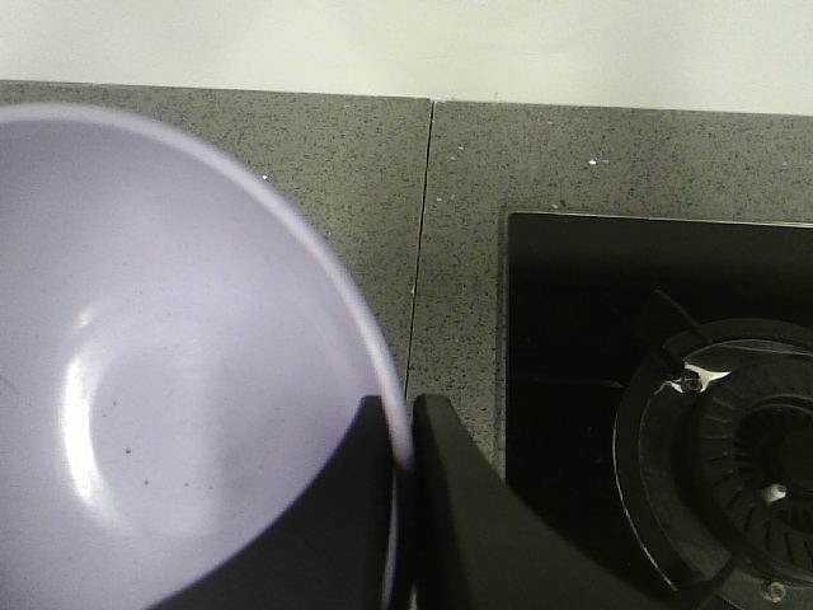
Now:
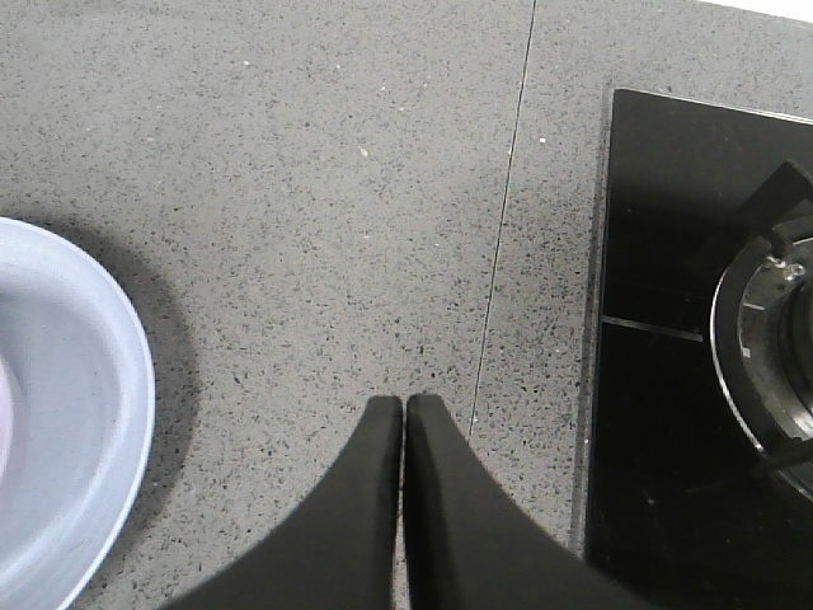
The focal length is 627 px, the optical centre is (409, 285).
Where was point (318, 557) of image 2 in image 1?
on the gripper
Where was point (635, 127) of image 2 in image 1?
[530, 250]
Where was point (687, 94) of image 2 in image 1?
[581, 206]
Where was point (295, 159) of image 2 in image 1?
hidden
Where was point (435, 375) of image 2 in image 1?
hidden
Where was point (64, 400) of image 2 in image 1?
out of view
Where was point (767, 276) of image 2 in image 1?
[664, 397]
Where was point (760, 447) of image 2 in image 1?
[668, 583]
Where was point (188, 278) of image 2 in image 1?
hidden
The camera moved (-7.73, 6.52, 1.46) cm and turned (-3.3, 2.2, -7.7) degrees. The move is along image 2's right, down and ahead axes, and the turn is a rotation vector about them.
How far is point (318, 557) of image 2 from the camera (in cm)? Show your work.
Same point in image 1: it moves with the camera, so can't triangulate
Depth ≈ 6.7 cm
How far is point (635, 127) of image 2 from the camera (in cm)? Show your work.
Same point in image 1: (530, 250)
Lens distortion: small
With the camera's turn undone = (530, 250) rotated by (3.3, -2.2, 7.7) degrees = (512, 229)
Disparity in x = 512 - 635 = -123 px
Pixels from centre = 512 - 409 = 103 px
Depth = (focal length * move right - pixels from centre * move ahead) / disparity = (627 * (-7.73) - 103 * 1.46) / (-123) = (-4846.71 - 150.38) / (-123) = -4997.09 / (-123) = 40.6 cm
